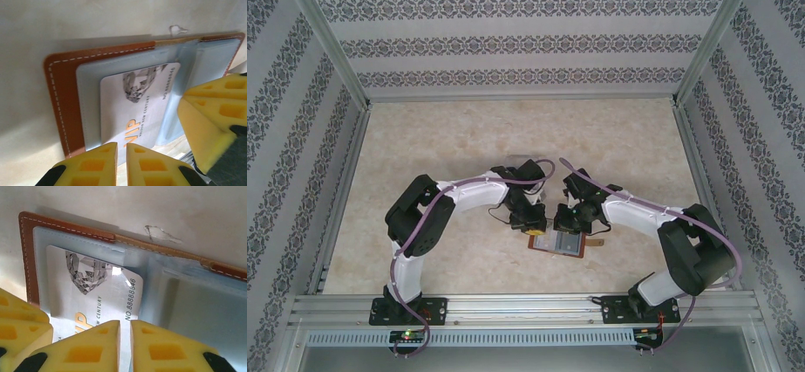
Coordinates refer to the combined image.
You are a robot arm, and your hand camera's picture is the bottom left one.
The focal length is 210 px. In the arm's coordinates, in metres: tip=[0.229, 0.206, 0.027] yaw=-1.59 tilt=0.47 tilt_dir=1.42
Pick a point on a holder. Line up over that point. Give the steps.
Holder: pixel (28, 258)
Going straight down, the gripper lands at: (135, 316)
Error right in the picture ≈ -0.069 m
Error up in the picture ≈ 0.017 m
Picture right, in the arm's axes = (cos(yaw), sin(yaw)) = (cos(-1.59), sin(-1.59)) = (-0.019, -1.000)
Picture up, in the arm's axes = (-sin(yaw), cos(yaw)) = (1.000, -0.019)
Move = error right * picture right + error up * picture up = -0.069 * (-0.019, -1.000) + 0.017 * (1.000, -0.019) = (0.018, 0.069) m
Target = tip + move = (0.229, 0.206) + (0.018, 0.069) = (0.247, 0.275) m
Distance to move = sqrt(0.018^2 + 0.069^2) = 0.071 m
Lined up before moving (within 0.02 m)? 0.071 >= 0.02, so no
